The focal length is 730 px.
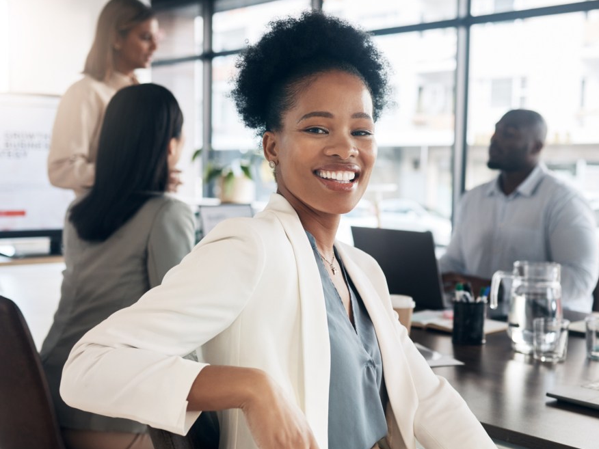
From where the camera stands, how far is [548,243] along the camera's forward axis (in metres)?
3.10

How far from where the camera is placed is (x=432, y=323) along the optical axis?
206 centimetres

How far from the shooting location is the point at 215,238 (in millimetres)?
1039

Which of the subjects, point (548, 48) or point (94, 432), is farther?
point (548, 48)

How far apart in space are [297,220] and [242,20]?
5731 millimetres

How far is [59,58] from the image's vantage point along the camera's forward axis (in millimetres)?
6495

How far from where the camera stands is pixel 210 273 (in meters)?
0.97

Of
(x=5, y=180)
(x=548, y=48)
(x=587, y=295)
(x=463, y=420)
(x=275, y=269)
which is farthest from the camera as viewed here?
(x=548, y=48)

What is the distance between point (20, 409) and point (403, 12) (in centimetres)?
438

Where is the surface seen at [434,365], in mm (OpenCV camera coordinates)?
(305, 320, 1646)

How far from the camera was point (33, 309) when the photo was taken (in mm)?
6145

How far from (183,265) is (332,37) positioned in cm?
49

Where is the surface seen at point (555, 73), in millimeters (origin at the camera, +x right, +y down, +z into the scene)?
(1583, -934, 4484)

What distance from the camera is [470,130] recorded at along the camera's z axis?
4.93 meters

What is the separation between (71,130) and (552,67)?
297 centimetres

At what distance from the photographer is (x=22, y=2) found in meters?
6.33

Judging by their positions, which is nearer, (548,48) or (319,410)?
(319,410)

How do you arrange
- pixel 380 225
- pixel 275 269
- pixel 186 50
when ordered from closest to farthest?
pixel 275 269 → pixel 380 225 → pixel 186 50

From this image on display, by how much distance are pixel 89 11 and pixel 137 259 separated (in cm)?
535

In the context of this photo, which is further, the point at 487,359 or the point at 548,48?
the point at 548,48

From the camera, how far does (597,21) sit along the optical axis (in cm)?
424

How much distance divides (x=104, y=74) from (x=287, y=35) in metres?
2.03

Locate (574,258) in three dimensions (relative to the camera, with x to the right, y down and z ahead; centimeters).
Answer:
(110, 14, 290)
